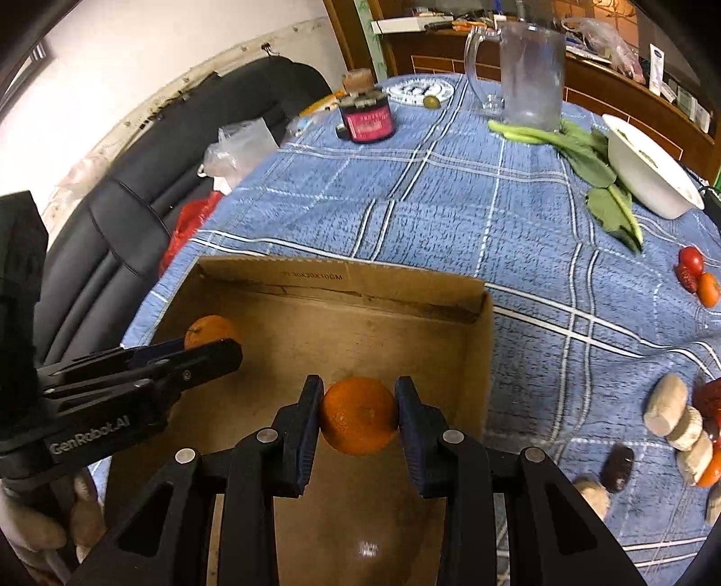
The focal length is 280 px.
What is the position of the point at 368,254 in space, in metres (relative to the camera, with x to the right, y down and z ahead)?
(0.009, -0.040, 0.195)

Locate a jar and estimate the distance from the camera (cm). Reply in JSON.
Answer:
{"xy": [367, 118], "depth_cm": 24.9}

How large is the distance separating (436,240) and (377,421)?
0.133m

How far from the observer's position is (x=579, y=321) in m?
0.130

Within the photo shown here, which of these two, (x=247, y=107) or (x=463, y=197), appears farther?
(x=247, y=107)

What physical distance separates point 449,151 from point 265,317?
0.773 ft

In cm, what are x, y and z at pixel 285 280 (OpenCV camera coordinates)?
(-4.6, -2.0, 17.4)

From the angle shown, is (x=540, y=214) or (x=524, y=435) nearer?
(x=524, y=435)

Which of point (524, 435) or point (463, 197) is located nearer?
point (524, 435)

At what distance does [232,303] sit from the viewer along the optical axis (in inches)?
7.92

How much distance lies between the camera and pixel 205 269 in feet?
0.628

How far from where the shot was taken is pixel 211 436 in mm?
150

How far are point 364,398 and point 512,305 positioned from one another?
10.8 cm

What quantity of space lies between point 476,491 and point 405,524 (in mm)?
83

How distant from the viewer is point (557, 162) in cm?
19.6

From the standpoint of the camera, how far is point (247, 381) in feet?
0.540

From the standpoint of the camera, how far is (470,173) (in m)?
0.214

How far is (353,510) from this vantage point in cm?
11.5
